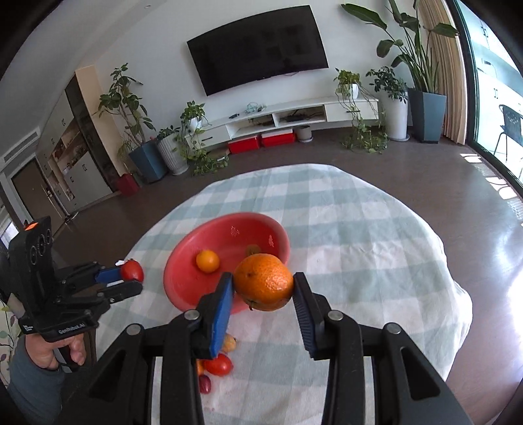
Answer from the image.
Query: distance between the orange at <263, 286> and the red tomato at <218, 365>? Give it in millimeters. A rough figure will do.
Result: 168mm
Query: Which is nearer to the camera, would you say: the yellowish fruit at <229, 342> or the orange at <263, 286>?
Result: The orange
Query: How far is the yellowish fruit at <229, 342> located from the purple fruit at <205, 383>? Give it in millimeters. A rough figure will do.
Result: 66mm
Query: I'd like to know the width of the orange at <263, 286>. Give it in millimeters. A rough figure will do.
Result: 32mm
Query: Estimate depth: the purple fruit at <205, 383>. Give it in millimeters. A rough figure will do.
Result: 184mm
